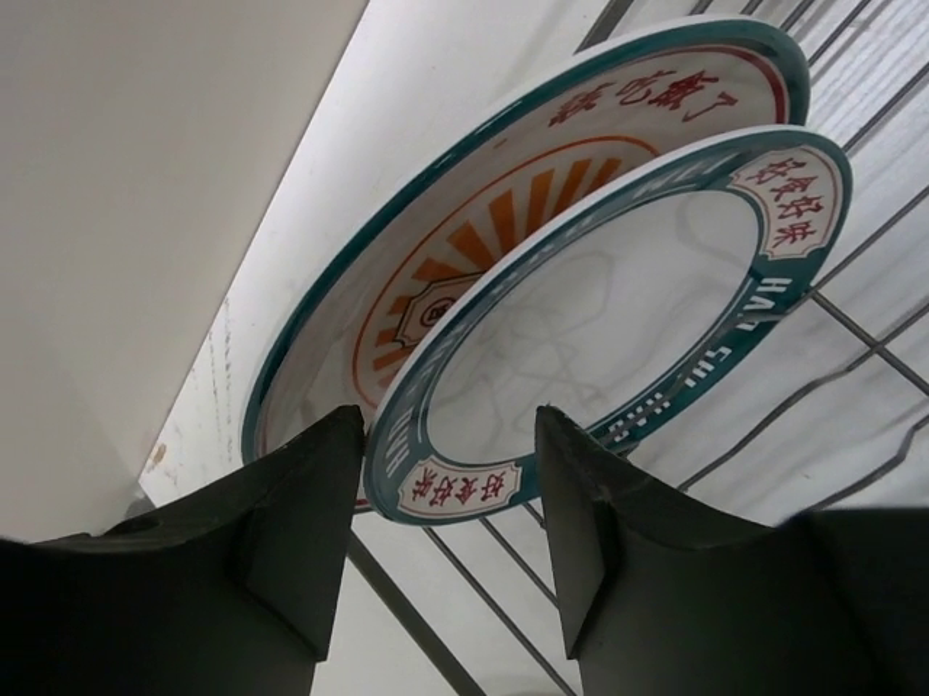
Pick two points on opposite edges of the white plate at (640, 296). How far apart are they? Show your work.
Real size ~ 16.4 cm
Edge pixels: (368, 498), (841, 151)
Size in pixels = sqrt((841 - 368)**2 + (498 - 151)**2) = 587 px
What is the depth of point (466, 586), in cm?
36.6
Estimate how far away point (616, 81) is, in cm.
12.1
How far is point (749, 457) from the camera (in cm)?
26.3
